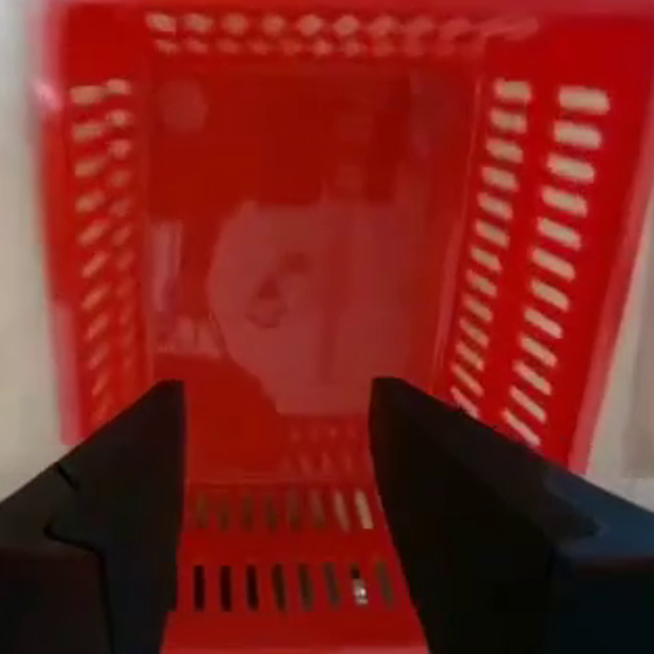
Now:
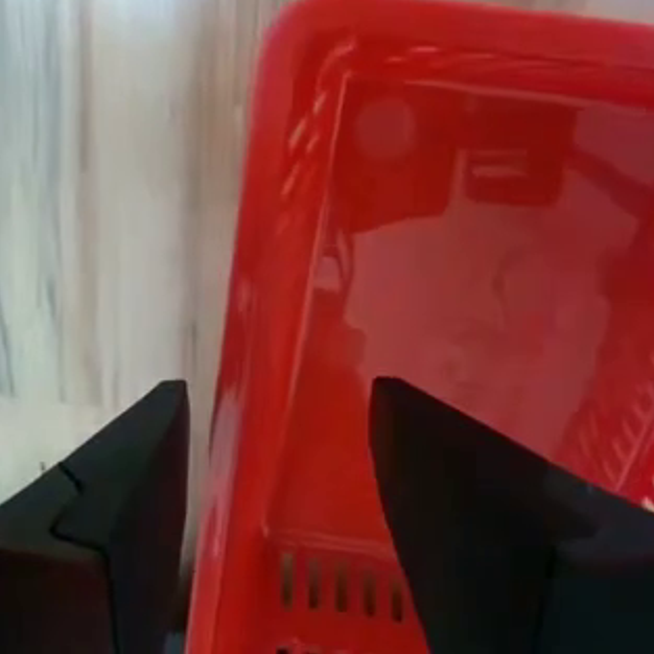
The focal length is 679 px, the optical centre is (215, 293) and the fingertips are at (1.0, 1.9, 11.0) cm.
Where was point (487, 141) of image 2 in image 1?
[264, 105]
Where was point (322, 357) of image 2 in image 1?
[171, 309]
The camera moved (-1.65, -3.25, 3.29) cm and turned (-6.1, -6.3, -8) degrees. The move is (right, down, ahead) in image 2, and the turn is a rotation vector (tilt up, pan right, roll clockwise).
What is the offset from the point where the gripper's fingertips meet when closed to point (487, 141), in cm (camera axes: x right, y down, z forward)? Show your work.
Same point in image 1: (264, 105)
Lens distortion: small
Without the rotation = (264, 105) rotated by (6.1, 6.3, 8) degrees = (375, 35)
Parallax in x = 375 − 487 = -112 px
Pixels from centre = 375 − 215 = 160 px
Depth = (focal length × move right − pixels from centre × move ahead) ÷ parallax = (679 × (-1.65) − 160 × 3.29) ÷ (-112) = (-1120.35 − 526.4) ÷ (-112) = -1646.75 ÷ (-112) = 14.7 cm
Right of the camera = (x − centre x) × depth ÷ focal length = (487 − 215) × 14.7 ÷ 679 = 5.9 cm
Down from the camera = (y − centre y) × depth ÷ focal length = (141 − 293) × 14.7 ÷ 679 = -3.3 cm
Offset = (right, down, depth) − fingertips = (5.9, -3.3, 14.7) − (1.0, 1.9, 11.0) = (4.9, -5.2, 3.7) cm
Between the fingers? no
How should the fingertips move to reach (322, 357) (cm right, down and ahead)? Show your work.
Same point in image 1: (171, 309)
Lens distortion: small
Without the rotation = (171, 309) rotated by (6.1, 6.3, 8) degrees = (249, 236)
Parallax in y = 236 − 357 = -121 px
Pixels from centre = 236 − 293 = -57 px
Depth = (focal length × move down − pixels from centre × move ahead) ÷ parallax = (679 × (-3.25) − (-57) × 3.29) ÷ (-121) = (-2206.75 − (-187.53)) ÷ (-121) = -2019.22 ÷ (-121) = 16.7 cm
Right of the camera = (x − centre x) × depth ÷ focal length = (322 − 215) × 16.7 ÷ 679 = 2.6 cm
Down from the camera = (y − centre y) × depth ÷ focal length = (357 − 293) × 16.7 ÷ 679 = 1.6 cm
Offset = (right, down, depth) − fingertips = (2.6, 1.6, 16.7) − (1.0, 1.9, 11.0) = (1.6, -0.3, 5.7) cm
Between the fingers? no
